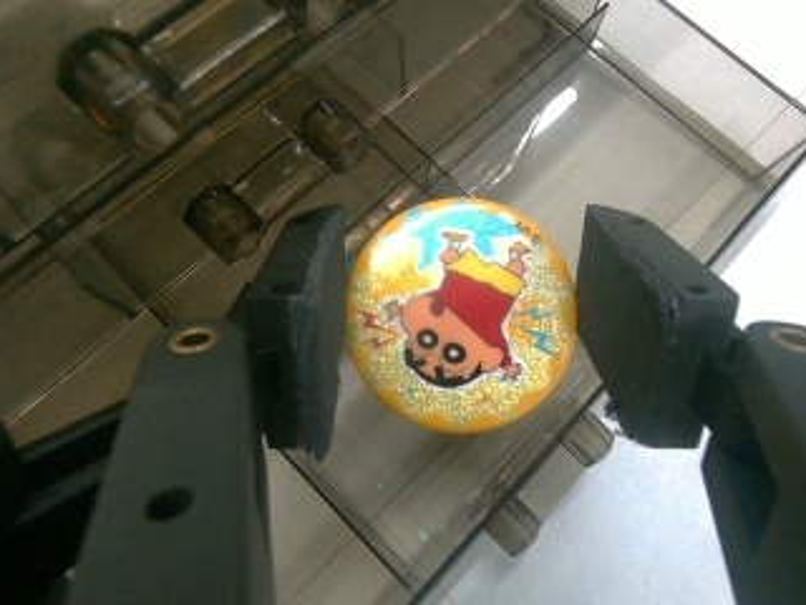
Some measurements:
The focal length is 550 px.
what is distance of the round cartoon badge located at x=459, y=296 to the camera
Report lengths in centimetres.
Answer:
9.2 cm
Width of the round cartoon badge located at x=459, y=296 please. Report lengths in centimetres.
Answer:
3.9 cm
